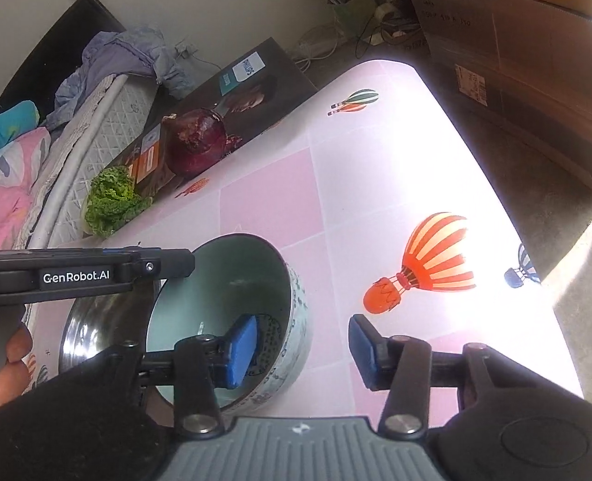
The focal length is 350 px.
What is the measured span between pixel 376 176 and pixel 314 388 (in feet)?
0.52

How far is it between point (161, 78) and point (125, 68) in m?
0.16

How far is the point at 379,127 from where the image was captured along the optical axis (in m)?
0.29

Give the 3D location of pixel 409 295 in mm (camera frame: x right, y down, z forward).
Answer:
(67, 32, 194)

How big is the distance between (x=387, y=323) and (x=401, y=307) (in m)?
0.01

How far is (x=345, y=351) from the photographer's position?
19.6 centimetres

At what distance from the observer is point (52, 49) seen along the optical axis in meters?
1.21

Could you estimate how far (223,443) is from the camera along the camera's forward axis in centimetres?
5.1

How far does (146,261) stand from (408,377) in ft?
0.47

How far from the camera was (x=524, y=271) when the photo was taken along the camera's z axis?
0.19 m

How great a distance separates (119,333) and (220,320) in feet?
0.55

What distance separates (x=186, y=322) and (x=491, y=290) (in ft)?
0.60

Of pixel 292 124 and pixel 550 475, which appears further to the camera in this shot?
pixel 292 124

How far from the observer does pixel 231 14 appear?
4.411ft

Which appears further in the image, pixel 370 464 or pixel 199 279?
pixel 199 279

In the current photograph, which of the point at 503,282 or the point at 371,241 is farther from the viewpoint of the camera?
the point at 371,241

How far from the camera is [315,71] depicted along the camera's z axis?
1.26 meters

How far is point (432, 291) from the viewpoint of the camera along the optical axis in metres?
0.19

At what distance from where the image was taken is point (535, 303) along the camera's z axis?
172 mm

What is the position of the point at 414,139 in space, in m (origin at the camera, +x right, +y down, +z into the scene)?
(0.098, -0.084, 0.268)

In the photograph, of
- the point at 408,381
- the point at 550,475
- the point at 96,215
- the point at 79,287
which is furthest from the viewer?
the point at 96,215

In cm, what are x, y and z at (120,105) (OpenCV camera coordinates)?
(-65.1, -50.0, 110.0)

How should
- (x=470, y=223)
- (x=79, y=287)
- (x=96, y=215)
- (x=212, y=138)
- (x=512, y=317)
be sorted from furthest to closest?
1. (x=96, y=215)
2. (x=212, y=138)
3. (x=470, y=223)
4. (x=512, y=317)
5. (x=79, y=287)
